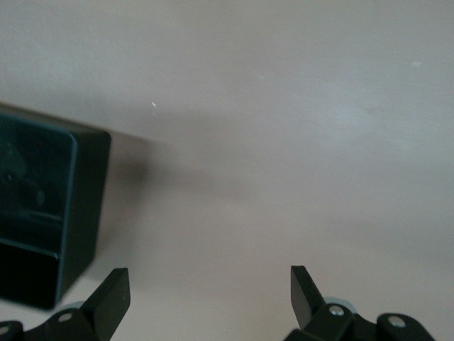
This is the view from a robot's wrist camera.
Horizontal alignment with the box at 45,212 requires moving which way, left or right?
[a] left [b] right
[a]
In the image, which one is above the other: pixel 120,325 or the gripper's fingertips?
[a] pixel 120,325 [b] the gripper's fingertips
[b]
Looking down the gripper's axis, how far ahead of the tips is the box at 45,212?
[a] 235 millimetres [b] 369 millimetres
[a]
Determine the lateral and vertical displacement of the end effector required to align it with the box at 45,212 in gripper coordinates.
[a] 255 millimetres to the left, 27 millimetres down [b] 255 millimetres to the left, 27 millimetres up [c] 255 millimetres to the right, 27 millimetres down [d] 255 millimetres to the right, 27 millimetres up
[a]
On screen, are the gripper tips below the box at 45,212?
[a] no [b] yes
[b]
